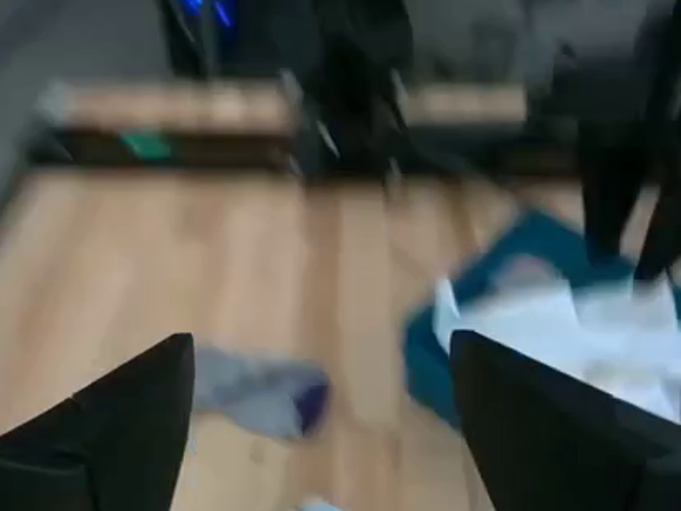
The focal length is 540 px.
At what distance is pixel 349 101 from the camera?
0.546 m

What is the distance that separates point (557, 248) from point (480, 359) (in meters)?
0.405

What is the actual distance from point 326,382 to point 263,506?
102 millimetres

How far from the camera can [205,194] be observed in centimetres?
57.7

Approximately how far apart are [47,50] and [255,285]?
2778 millimetres

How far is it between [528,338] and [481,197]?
250 millimetres

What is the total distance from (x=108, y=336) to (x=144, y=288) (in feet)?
0.192

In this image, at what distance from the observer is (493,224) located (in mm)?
561

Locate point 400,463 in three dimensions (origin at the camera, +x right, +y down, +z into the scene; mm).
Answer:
(41, 147, 380)

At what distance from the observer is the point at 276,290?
487 mm

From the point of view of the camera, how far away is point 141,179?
59.1cm

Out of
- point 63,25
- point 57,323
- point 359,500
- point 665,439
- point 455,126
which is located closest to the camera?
point 665,439

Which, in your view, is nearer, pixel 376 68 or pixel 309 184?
pixel 376 68

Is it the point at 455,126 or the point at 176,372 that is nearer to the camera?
the point at 176,372

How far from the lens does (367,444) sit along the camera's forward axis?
388 mm

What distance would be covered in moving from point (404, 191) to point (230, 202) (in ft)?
0.617

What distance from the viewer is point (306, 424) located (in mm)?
393

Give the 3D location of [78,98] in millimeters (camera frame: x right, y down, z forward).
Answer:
(-365, -219, 710)

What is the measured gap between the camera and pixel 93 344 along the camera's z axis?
43.3 centimetres

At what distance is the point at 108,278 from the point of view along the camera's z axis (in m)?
0.486

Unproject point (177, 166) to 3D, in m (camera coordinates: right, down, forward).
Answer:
(-0.190, -0.104, 0.607)

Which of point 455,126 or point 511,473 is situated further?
point 455,126

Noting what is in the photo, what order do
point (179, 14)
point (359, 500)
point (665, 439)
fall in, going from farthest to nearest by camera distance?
1. point (179, 14)
2. point (359, 500)
3. point (665, 439)
